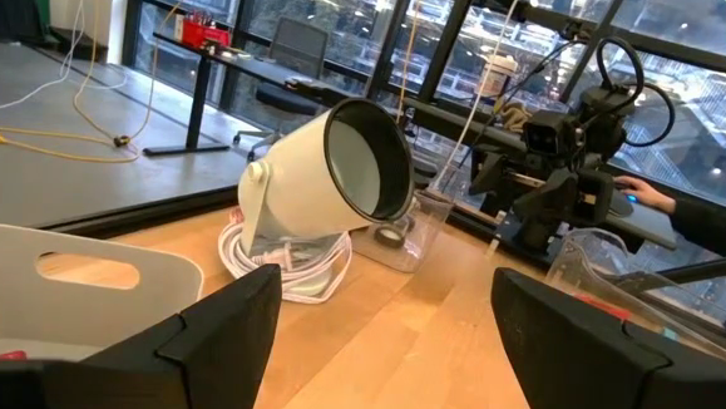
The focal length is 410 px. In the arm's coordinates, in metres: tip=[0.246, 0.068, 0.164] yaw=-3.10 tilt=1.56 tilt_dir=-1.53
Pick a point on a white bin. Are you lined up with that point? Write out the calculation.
White bin: at (13, 310)
Going straight down, the gripper lands: below the image
Error right in the image ≈ -0.175 m
Error up in the image ≈ 0.114 m
Image right, in the arm's axes = (cos(yaw), sin(yaw)) = (cos(-3.10), sin(-3.10)) = (-0.999, -0.042)
Image up, in the arm's axes = (-sin(yaw), cos(yaw)) = (0.042, -0.999)
Move = error right × image right + error up × image up = -0.175 × (-0.999, -0.042) + 0.114 × (0.042, -0.999) = (0.180, -0.107) m
Goal = tip + move = (0.246, 0.068) + (0.180, -0.107) = (0.426, -0.039) m
Length of the move = √(0.180² + (-0.107)²) = 0.209 m
Lined up (within 0.02 m)? 0.209 ≥ 0.02, so no
